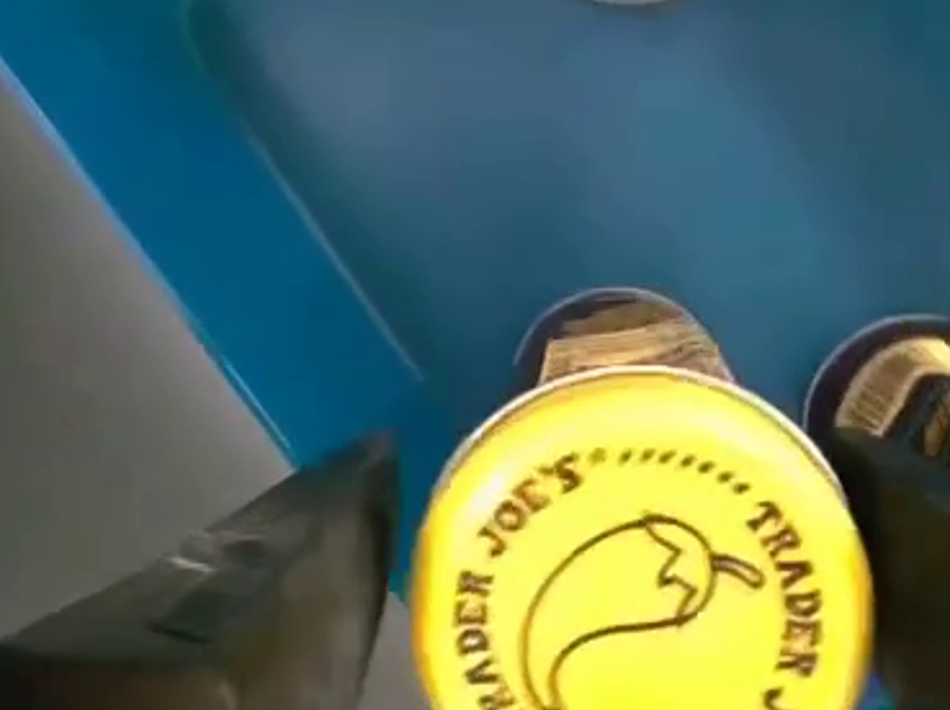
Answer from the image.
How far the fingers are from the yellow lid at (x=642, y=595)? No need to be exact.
Around 1 inch
